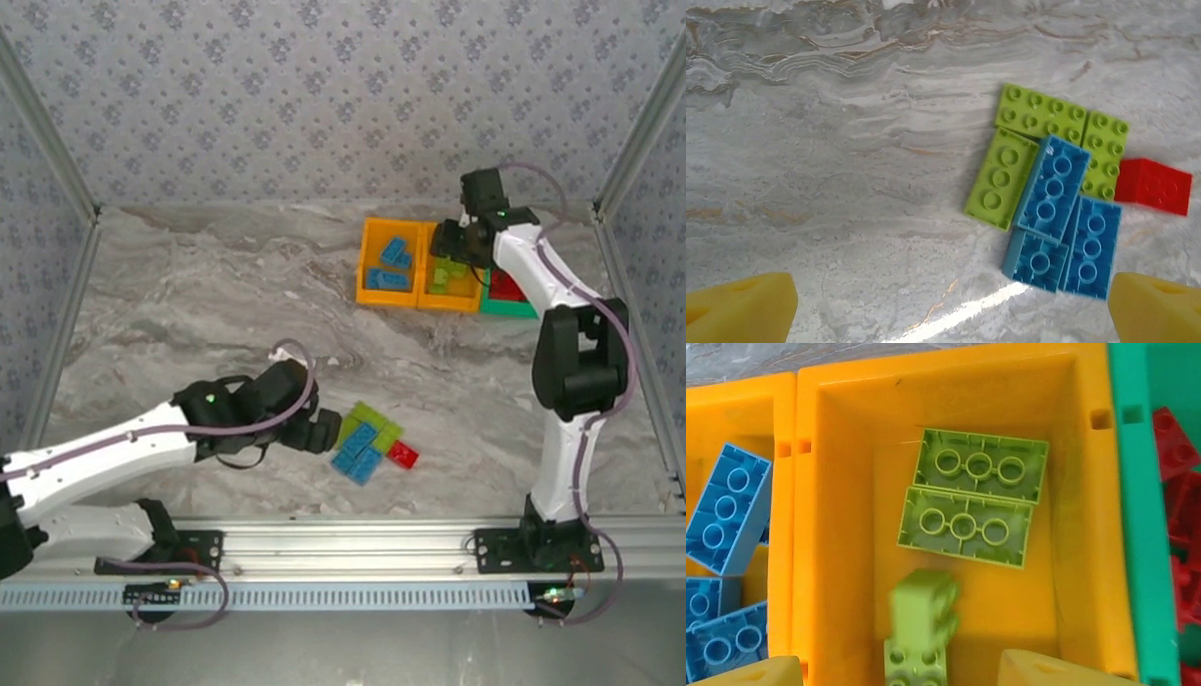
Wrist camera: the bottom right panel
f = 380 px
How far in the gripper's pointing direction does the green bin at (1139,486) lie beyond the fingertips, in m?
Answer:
approximately 0.049 meters
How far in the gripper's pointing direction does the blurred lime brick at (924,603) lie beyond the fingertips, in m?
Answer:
approximately 0.070 meters
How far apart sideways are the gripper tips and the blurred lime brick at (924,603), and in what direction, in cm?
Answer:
1.2 centimeters right
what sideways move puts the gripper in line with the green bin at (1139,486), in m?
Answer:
0.080 meters right
